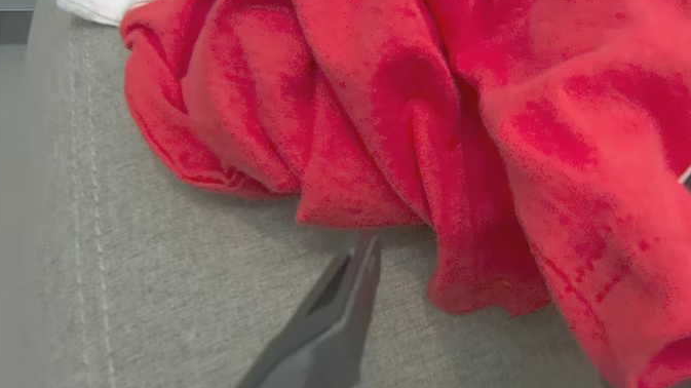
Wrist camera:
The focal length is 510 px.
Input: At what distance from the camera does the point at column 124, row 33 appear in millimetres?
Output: 190
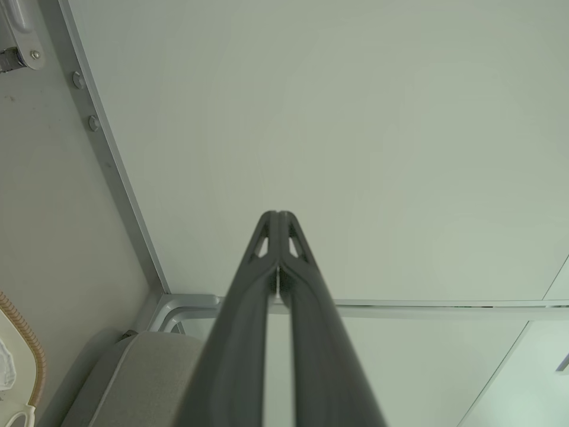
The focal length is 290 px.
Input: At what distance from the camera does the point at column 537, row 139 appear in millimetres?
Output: 566
